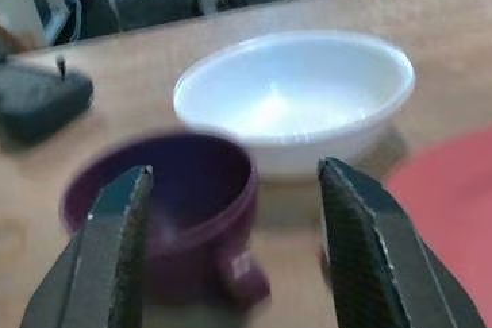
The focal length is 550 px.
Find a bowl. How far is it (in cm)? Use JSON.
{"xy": [303, 97], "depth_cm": 41.4}
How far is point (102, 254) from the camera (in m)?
0.08
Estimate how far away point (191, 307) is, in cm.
26.9
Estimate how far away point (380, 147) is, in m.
0.35
